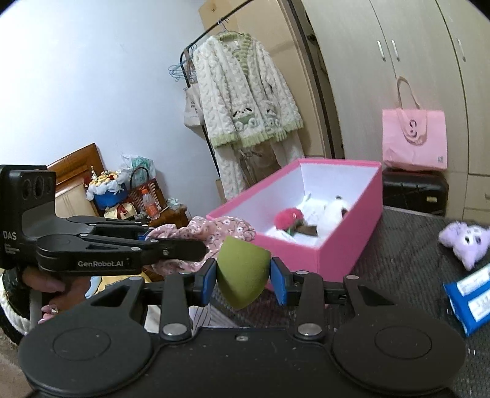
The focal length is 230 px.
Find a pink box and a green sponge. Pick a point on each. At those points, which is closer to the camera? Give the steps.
Pink box: at (356, 180), depth ≈ 42.9 cm
Green sponge: at (244, 264), depth ≈ 13.2 cm
Comparison: 13.2 < 42.9
Answer: green sponge
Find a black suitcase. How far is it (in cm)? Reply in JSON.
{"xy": [422, 192], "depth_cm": 71.1}
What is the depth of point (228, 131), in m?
1.011
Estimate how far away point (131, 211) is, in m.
1.198
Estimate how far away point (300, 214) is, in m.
0.439
